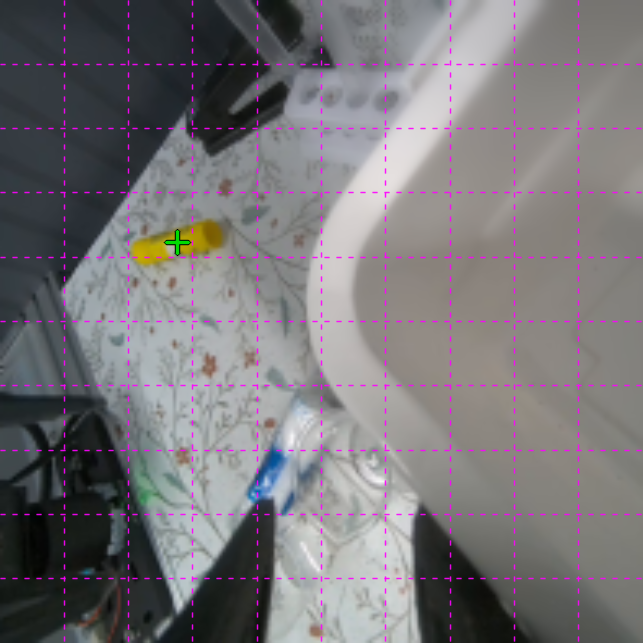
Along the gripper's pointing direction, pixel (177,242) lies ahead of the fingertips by 27.0 centimetres.
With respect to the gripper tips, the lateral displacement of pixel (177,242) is 15.4 centimetres left.
